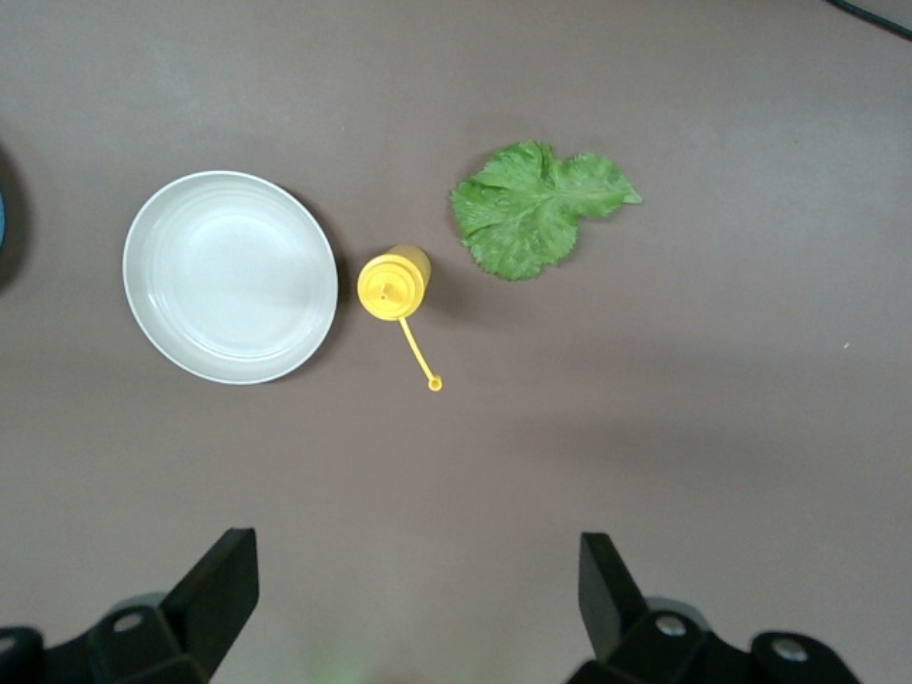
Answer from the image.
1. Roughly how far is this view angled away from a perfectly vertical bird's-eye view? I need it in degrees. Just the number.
14
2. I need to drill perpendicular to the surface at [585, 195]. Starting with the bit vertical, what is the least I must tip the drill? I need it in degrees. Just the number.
17
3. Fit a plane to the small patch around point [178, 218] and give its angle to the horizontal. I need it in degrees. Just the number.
23
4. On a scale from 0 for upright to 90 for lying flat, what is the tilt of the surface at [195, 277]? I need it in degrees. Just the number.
88
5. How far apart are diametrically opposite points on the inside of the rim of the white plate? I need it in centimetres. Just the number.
18.5
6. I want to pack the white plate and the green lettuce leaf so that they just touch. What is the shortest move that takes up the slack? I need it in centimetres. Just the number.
11.7
